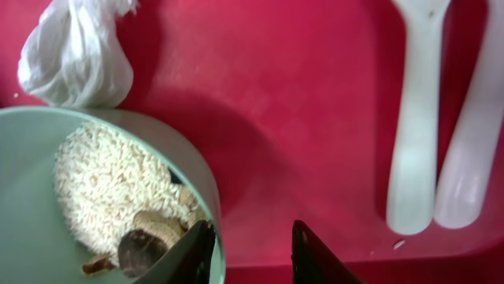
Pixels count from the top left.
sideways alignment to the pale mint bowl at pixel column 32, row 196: Left: 11.5 cm
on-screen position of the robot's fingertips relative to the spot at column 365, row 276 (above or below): Above
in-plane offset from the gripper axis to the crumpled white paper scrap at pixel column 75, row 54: Left: 6.6 cm, up: 6.0 cm
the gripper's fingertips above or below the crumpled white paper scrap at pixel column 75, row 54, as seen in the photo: Below
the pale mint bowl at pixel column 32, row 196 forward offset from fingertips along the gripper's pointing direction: 3.6 cm
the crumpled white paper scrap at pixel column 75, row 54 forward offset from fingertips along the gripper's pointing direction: 2.9 cm
